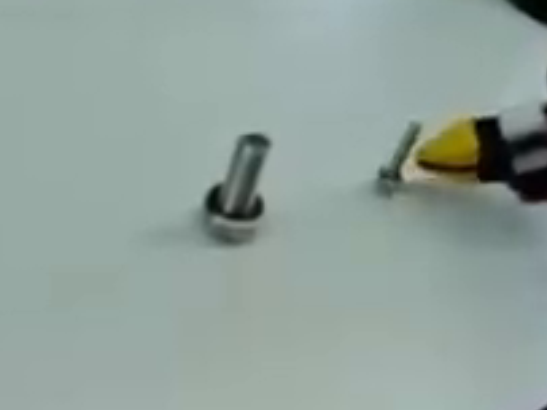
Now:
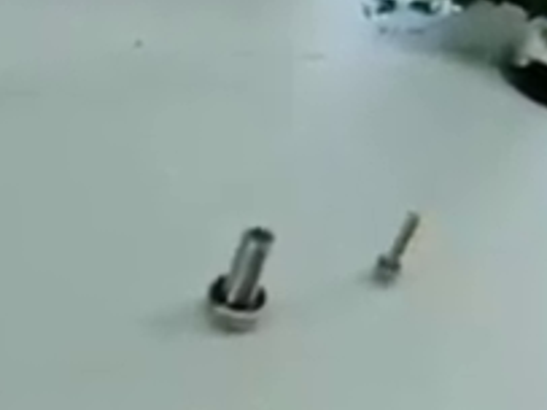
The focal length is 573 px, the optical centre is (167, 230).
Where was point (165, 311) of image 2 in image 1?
[158, 224]
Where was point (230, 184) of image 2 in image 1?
[222, 96]
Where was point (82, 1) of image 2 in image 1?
out of view
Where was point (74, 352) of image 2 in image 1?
[64, 270]
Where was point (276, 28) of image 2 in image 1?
out of view
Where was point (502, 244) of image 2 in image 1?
hidden
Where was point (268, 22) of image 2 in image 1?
out of view
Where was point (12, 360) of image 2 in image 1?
[0, 282]
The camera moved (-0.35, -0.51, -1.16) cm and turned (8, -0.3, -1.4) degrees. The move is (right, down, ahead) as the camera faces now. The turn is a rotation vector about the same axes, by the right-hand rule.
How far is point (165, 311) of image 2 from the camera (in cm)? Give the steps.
Same point in image 1: (158, 224)
Lens distortion: small
Corrected for the turn = (158, 224) rotated by (-8, 0.3, 1.4) degrees = (160, 304)
Parallax in y = 304 - 311 = -7 px, too small to triangulate
Estimated depth ≈ 35.8 cm
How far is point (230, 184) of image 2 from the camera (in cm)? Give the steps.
Same point in image 1: (222, 96)
Lens distortion: small
Corrected for the turn = (222, 96) rotated by (-8, 0.3, 1.4) degrees = (226, 180)
Parallax in x = 226 - 230 = -4 px, too small to triangulate
Estimated depth ≈ 47.1 cm
